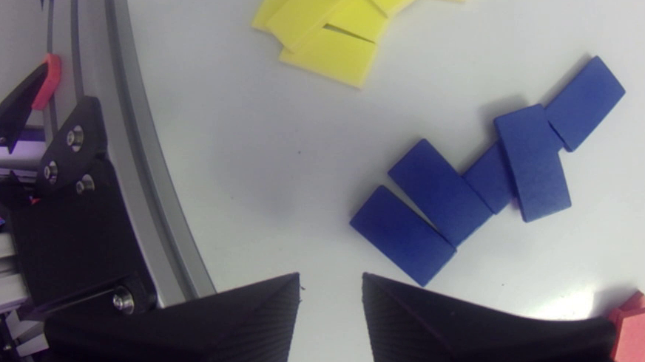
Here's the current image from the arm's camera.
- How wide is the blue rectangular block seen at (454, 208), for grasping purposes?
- Approximately 20 mm.
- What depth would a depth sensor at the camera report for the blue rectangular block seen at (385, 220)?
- Somewhere near 137 mm.
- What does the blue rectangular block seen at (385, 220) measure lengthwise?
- That's around 42 mm.
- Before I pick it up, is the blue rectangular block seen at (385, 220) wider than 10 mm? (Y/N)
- Y
